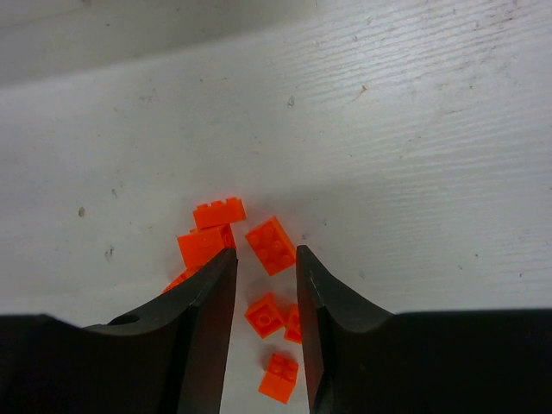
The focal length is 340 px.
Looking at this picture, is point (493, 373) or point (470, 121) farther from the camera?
point (470, 121)

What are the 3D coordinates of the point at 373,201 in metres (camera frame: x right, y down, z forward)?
(0.044, -0.004, 0.158)

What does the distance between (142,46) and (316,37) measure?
0.275ft

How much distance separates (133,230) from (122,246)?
12 mm

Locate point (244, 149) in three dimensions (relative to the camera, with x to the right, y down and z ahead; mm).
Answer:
(-16, -29, 164)

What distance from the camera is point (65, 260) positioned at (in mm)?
196

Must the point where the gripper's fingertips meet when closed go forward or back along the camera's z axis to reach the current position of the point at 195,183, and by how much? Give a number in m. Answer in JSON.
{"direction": "forward", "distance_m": 0.023}

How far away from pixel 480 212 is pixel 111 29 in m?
0.19

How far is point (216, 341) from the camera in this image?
0.333 ft

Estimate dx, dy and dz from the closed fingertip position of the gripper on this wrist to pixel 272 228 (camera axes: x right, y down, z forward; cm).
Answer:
(0.3, -1.0, 1.3)

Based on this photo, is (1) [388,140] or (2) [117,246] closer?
(1) [388,140]

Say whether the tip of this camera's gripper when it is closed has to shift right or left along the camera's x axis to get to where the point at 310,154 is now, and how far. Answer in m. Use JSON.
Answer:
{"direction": "right", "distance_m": 0.021}

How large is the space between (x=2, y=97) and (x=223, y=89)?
0.412 ft

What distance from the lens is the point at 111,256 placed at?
7.47 inches

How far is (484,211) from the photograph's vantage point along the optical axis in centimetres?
15.1

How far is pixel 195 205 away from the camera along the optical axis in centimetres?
17.5

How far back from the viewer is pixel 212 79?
0.527 ft

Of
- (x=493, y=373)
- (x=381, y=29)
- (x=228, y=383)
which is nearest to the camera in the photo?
(x=493, y=373)

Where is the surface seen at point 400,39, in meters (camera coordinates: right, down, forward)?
(0.052, -0.072, 0.143)

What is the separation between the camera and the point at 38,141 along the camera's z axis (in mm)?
184

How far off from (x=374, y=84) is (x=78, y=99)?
14.8 cm

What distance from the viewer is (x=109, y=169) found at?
0.18 meters

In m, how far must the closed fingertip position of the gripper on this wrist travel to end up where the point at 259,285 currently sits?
0.04

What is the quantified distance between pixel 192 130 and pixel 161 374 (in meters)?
0.13

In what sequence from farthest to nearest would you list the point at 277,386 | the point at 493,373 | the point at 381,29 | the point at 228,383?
the point at 228,383 > the point at 277,386 > the point at 381,29 > the point at 493,373

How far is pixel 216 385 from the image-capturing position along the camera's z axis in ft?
0.33

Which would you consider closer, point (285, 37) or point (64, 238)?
point (285, 37)
